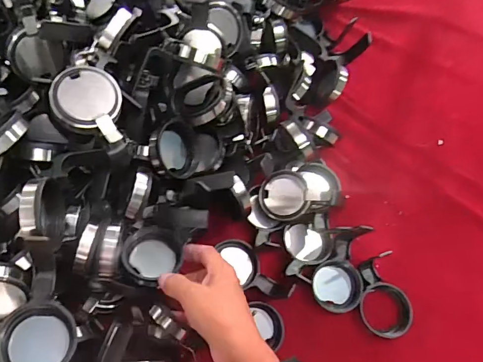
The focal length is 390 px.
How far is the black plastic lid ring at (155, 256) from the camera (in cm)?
46.5
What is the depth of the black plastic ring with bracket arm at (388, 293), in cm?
53.5
